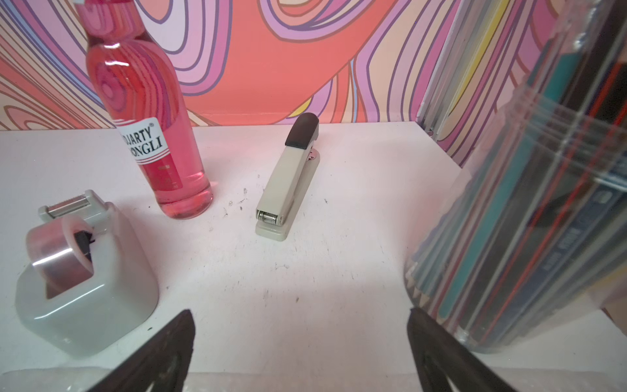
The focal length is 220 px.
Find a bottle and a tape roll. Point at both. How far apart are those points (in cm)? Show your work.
Bottle: at (129, 66), depth ≈ 14.7 cm
Tape roll: at (59, 260), depth ≈ 13.5 cm
Offset across the image ≈ 12.3 cm
Depth offset = 14.7 - 13.5 = 1.2 cm
Total distance = sqrt(offset across the image^2 + depth offset^2) = sqrt(12.3^2 + 1.2^2) = 12.4 cm
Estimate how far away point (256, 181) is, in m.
0.278
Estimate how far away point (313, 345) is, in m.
0.159
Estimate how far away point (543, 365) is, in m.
0.156
